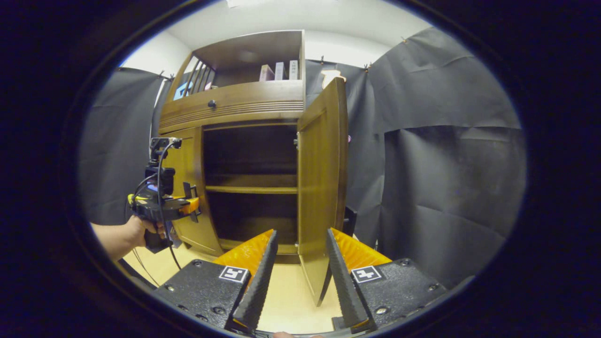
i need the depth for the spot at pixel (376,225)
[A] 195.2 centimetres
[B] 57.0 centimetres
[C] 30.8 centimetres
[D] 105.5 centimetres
D

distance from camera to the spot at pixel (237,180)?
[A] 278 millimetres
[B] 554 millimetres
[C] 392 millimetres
B

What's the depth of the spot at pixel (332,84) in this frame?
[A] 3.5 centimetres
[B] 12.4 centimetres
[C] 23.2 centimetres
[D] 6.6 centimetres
B

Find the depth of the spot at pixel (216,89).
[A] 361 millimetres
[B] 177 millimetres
A

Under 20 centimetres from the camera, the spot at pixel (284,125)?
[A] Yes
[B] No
B

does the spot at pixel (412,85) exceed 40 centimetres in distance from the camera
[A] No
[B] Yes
B

